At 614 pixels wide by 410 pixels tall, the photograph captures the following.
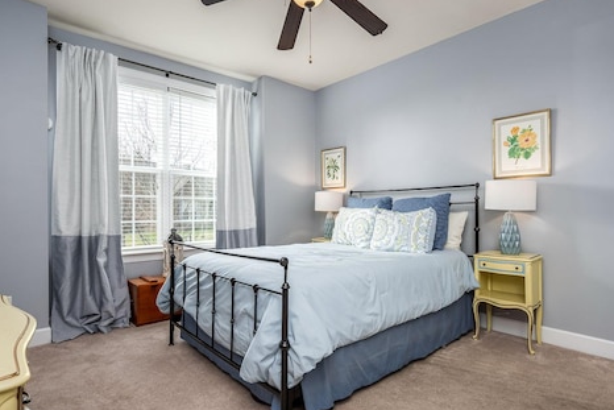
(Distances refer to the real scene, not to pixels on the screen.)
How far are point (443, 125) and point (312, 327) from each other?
268 cm

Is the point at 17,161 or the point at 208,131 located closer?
the point at 17,161

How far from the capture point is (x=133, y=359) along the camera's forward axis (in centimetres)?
262

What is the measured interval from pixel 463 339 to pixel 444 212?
1098mm

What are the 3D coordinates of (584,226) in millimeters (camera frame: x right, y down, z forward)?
(2134, 167, 2689)

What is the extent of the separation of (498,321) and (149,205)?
3.67 metres

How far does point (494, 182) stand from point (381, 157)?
1574mm

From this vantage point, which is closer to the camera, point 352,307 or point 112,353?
point 352,307

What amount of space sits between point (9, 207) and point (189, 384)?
206 cm

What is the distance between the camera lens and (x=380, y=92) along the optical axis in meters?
4.22

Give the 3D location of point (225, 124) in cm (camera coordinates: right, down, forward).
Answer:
(-97, -95, 433)

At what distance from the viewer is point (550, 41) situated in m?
2.91

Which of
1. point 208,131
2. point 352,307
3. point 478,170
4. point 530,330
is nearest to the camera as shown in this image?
point 352,307

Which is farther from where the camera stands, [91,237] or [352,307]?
[91,237]

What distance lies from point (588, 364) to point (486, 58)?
2.63 meters

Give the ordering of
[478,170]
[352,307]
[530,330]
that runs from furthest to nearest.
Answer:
[478,170] > [530,330] > [352,307]

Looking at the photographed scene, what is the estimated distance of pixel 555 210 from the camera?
2836mm

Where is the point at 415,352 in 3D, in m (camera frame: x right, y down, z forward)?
(0.78, 1.07, 2.50)

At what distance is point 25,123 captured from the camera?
2951 millimetres

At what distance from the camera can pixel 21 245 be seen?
2902mm

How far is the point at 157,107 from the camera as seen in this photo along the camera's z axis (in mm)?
3971

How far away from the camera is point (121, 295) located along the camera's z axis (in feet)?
11.3

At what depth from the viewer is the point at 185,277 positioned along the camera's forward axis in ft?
9.04
